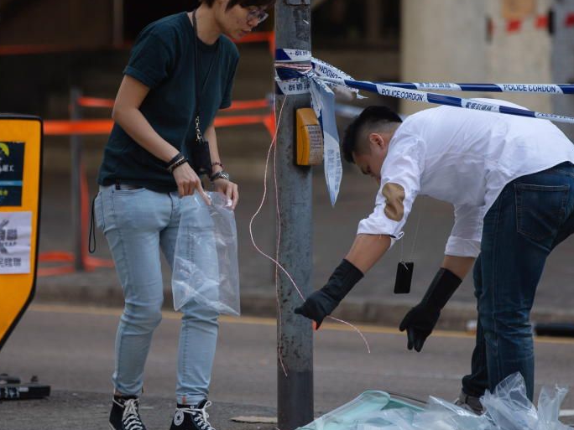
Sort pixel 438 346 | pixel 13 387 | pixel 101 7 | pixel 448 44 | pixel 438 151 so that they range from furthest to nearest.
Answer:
pixel 101 7 > pixel 448 44 > pixel 438 346 > pixel 13 387 > pixel 438 151

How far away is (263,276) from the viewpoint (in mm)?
23763

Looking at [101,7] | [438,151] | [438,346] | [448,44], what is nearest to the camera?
[438,151]

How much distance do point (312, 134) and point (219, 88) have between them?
440 mm

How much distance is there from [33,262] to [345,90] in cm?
228

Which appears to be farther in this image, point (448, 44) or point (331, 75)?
point (448, 44)

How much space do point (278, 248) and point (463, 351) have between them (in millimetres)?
6643

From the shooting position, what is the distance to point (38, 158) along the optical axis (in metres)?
14.8

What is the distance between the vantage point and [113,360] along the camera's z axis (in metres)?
18.2

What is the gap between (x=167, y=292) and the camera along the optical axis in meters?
22.8

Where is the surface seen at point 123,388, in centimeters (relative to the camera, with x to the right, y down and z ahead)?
(-65, 69, 1182)

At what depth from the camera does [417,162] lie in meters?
11.0

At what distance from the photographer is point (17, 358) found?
18167 millimetres

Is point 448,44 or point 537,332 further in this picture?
point 448,44

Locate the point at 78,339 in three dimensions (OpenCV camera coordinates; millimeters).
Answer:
(-1376, 825, 19730)

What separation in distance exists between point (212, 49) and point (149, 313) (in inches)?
41.9

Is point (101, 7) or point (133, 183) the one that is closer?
point (133, 183)

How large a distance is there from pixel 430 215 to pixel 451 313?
28.1ft

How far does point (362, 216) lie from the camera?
29.4 m

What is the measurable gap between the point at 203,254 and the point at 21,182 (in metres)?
3.32

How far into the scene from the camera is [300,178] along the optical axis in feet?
39.9

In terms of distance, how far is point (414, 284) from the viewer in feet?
73.6

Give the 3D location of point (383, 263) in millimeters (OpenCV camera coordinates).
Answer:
(789, 400, 24545)
